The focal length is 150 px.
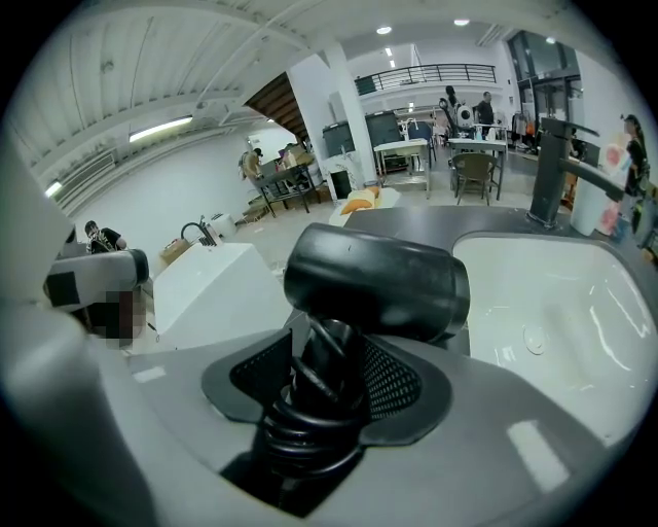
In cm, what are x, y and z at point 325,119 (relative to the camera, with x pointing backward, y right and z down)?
(-264.6, -5.7, -292.2)

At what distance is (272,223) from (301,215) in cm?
67.6

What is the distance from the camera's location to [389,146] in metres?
1.83

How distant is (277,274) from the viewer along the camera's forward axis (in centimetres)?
165.4

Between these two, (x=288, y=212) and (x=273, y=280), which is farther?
(x=288, y=212)

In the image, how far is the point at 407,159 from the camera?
6.751ft

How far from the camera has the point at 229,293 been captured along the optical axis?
2.679 ft

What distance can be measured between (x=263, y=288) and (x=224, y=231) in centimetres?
330.6

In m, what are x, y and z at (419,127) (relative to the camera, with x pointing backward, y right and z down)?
(-1.727, 1.394, -1.984)

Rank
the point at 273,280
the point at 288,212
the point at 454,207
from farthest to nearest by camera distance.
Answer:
the point at 288,212, the point at 273,280, the point at 454,207

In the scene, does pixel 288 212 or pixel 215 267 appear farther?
pixel 288 212

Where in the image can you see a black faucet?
[560,166]

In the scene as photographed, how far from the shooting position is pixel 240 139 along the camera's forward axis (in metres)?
3.74

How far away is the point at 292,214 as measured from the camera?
120.60 inches

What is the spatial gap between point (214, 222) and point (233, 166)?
191.4 cm

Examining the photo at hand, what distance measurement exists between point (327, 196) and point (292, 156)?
102.4 centimetres

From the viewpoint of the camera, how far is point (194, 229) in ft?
9.96

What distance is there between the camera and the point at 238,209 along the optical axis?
13.665 ft
